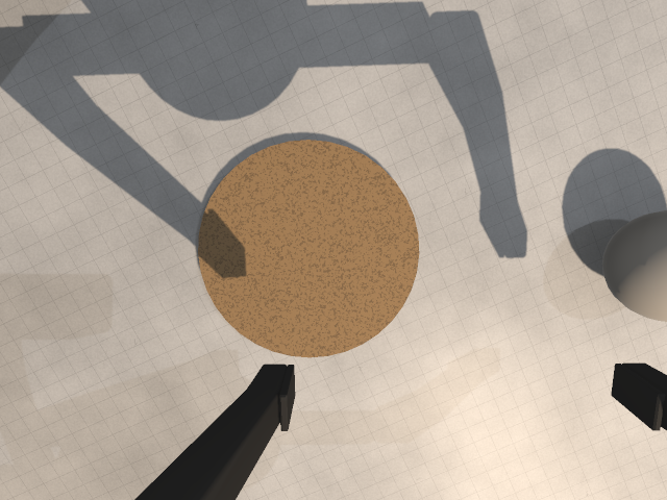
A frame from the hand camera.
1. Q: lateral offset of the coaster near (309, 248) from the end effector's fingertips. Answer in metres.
0.051 m left
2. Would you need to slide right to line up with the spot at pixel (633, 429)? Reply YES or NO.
YES
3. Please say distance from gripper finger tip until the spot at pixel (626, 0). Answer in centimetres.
16.3 cm
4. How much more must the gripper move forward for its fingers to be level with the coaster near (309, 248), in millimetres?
42 mm
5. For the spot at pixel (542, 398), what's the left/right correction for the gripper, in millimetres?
55 mm right
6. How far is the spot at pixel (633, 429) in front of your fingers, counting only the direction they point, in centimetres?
4.9 cm
